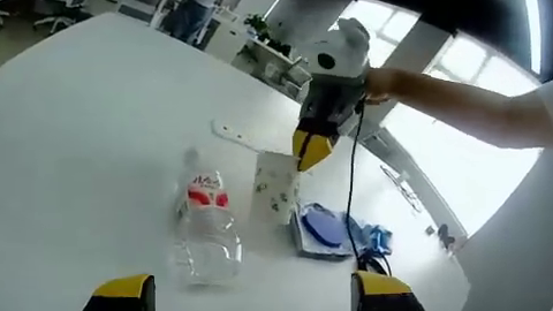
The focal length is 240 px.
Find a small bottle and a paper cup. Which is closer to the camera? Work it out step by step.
Small bottle: pixel (206, 252), depth ~ 21.6 cm
Paper cup: pixel (275, 175), depth ~ 28.0 cm
Depths: 21.6 < 28.0
Closer: small bottle
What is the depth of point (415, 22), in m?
2.409
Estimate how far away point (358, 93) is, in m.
0.271
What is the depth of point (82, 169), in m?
0.225
